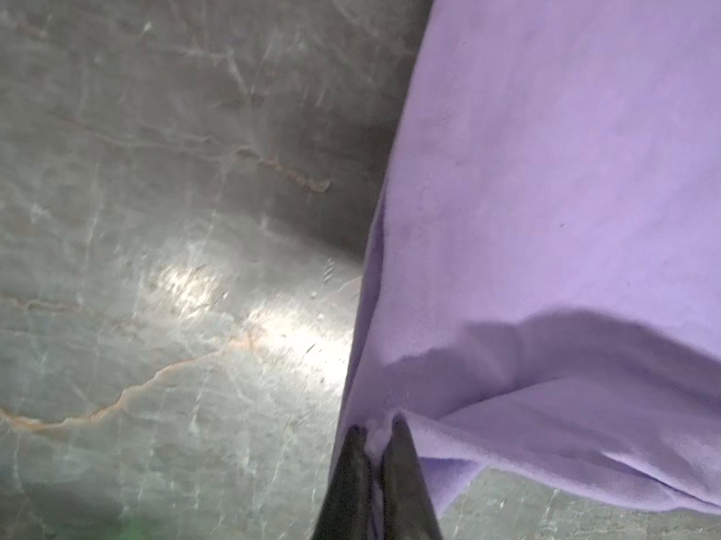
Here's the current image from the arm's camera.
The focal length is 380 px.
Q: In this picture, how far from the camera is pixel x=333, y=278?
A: Approx. 157 millimetres
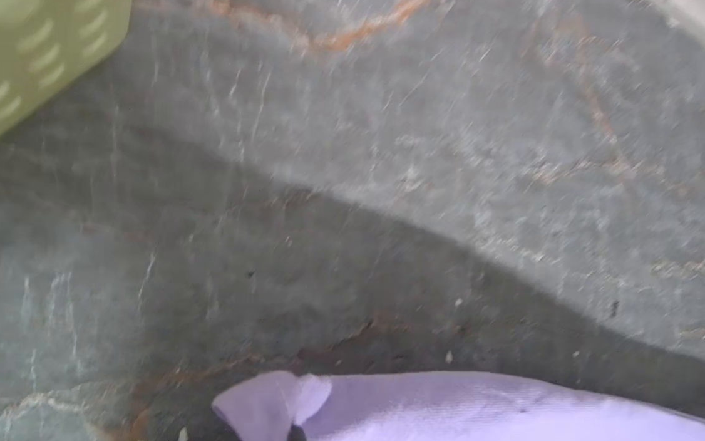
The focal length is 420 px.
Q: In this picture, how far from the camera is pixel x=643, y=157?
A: Approx. 287 millimetres
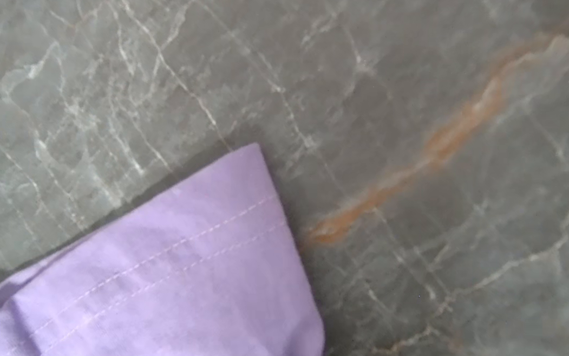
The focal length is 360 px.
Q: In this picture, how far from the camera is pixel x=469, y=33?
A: Approx. 79 millimetres
